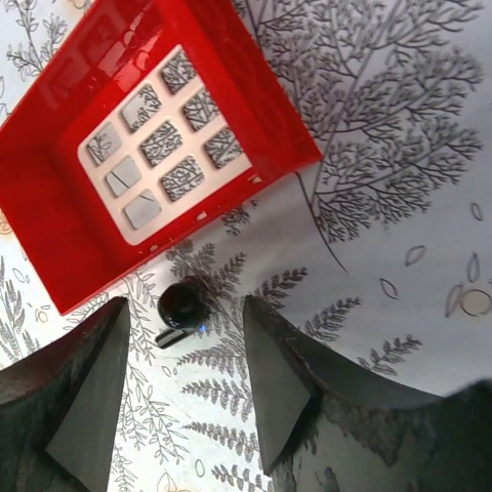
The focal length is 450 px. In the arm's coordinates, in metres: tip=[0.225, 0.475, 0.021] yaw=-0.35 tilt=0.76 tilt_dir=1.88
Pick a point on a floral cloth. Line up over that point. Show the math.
Floral cloth: at (427, 248)
Going straight down, the gripper lands at: (205, 292)
Offset right in the picture: about 0.068 m
Offset up in the picture: about 0.026 m
Picture right, in the arm's axes = (cos(yaw), sin(yaw)) = (cos(-0.35), sin(-0.35)) = (0.939, -0.343)
Picture up, in the arm's axes = (-sin(yaw), cos(yaw)) = (0.343, 0.939)
Move = offset right * picture right + offset up * picture up = 0.068 * (0.939, -0.343) + 0.026 * (0.343, 0.939) = (0.073, 0.001) m
New position = tip + move = (0.225, 0.475) + (0.073, 0.001) = (0.298, 0.476) m
Length of the move = sqrt(0.073^2 + 0.001^2) = 0.073 m
Already lined up (within 0.02 m)? 0.073 >= 0.02, so no
